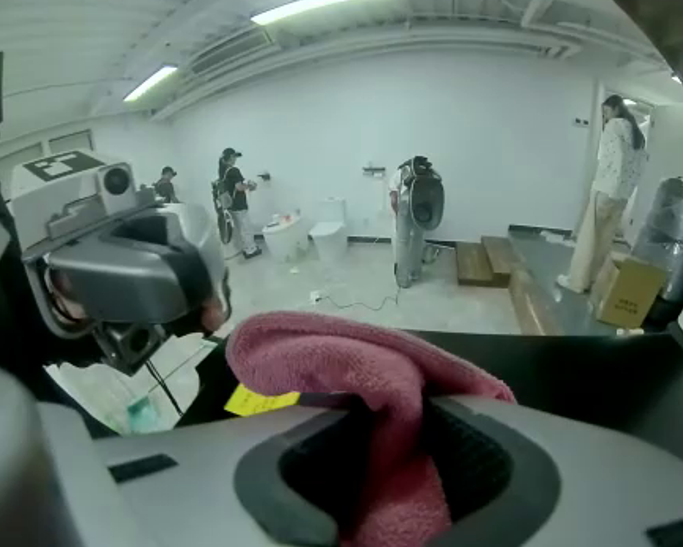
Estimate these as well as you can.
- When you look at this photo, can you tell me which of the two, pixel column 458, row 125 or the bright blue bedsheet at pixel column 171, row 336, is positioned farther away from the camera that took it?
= Not visible
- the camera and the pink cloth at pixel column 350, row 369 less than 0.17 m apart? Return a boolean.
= True
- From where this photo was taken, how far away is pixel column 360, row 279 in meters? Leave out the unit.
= 2.86
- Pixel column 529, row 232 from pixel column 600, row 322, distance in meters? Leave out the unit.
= 1.86
